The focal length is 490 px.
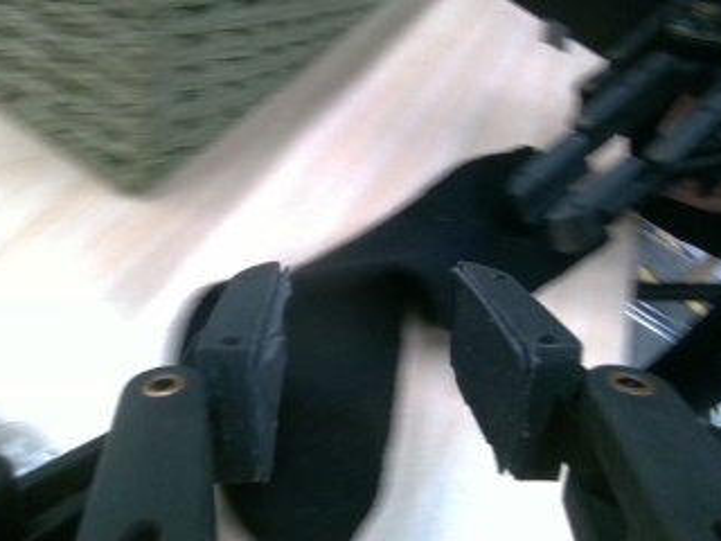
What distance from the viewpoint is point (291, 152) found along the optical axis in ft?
0.708

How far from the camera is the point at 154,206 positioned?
0.172 metres

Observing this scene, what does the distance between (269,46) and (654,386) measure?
18.6 centimetres

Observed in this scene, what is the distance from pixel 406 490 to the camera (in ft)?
0.500

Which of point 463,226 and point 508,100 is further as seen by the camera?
point 508,100

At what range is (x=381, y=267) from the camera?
0.189 meters

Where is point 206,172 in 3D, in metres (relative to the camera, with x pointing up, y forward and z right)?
(0.039, 0.190, -0.062)

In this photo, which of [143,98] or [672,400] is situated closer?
[672,400]

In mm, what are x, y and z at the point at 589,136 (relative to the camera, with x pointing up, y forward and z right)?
(57, 216, 97)

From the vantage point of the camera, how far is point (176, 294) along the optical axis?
157mm

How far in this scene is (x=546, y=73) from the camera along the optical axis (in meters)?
0.370

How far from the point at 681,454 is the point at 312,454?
0.315ft

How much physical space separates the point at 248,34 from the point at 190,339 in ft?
0.371

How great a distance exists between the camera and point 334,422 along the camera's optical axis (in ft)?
0.481

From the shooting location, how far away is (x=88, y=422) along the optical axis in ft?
0.416

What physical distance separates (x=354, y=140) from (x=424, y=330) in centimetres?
10.1

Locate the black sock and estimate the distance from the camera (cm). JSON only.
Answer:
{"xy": [341, 373], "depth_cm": 16.2}

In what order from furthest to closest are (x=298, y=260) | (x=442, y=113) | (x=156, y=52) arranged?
(x=442, y=113), (x=298, y=260), (x=156, y=52)
